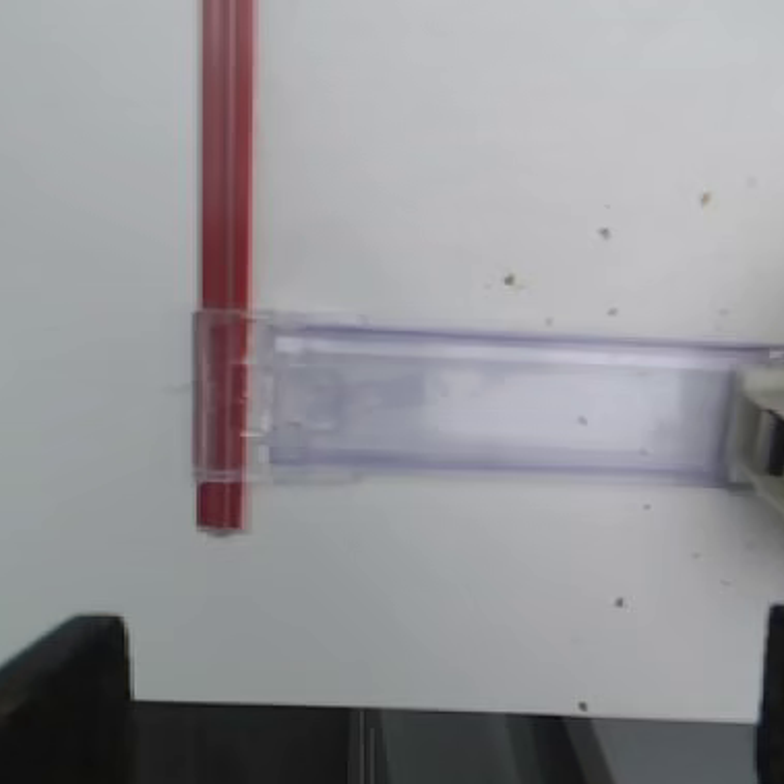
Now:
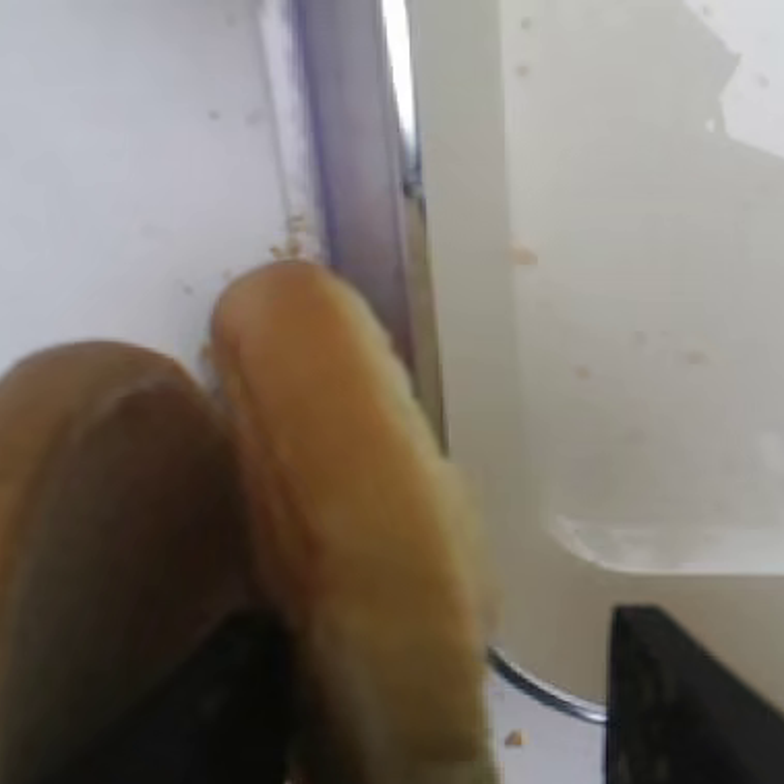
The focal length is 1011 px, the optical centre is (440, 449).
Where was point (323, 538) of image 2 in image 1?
out of view
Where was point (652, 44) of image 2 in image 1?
out of view
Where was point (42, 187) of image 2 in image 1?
out of view
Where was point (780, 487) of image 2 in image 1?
out of view
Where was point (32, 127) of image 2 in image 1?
out of view
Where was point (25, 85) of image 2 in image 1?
out of view
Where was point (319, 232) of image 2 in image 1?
out of view
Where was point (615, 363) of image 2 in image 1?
out of view
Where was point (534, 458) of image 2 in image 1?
out of view
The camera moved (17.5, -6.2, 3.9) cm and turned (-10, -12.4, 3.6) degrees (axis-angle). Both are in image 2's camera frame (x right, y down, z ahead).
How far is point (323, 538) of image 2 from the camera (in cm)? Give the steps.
In image 1: out of view, so can't triangulate
Estimated depth: about 10.1 cm
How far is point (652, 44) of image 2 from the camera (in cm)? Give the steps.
In image 1: out of view, so can't triangulate
Estimated depth: about 12.8 cm
